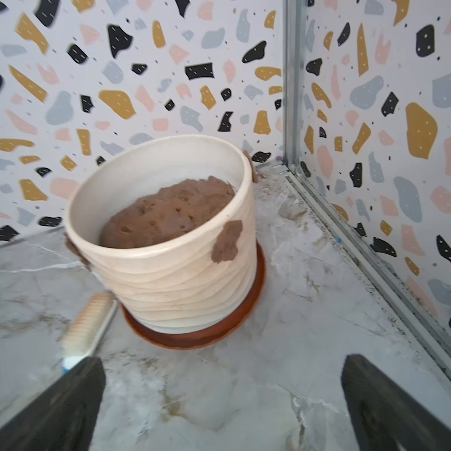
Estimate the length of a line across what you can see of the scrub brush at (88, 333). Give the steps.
Physical size ≈ 4.0 cm
Endpoints: (72, 323), (99, 340)
Size in the image = sqrt((99 - 72)^2 + (340 - 323)^2) = 32 px
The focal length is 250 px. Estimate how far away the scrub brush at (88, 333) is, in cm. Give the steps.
Depth = focal length * physical size / size in the image = 250 * 4.0 / 32 = 31.2 cm
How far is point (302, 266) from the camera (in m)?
0.379
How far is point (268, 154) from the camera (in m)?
0.601
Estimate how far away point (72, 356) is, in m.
0.311
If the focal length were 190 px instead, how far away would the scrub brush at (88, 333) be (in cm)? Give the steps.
Depth = focal length * physical size / size in the image = 190 * 4.0 / 32 = 23.8 cm
